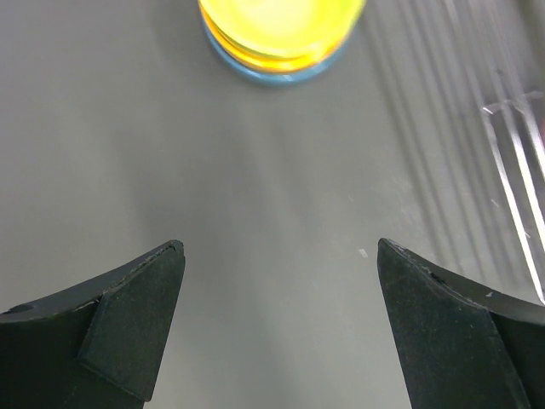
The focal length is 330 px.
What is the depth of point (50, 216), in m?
0.278
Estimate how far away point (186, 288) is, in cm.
28.3
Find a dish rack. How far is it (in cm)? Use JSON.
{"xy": [473, 54], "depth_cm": 29.7}
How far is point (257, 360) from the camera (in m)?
0.286
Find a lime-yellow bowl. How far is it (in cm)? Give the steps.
Position in the image: (275, 29)
Opposite edges: (218, 29), (351, 29)
Span in the image = 351 − 218 = 133 px
Actual span ≈ 8.8 cm
Depth = focal length × actual span / span in the image = 330 × 8.8 / 133 = 21.8 cm
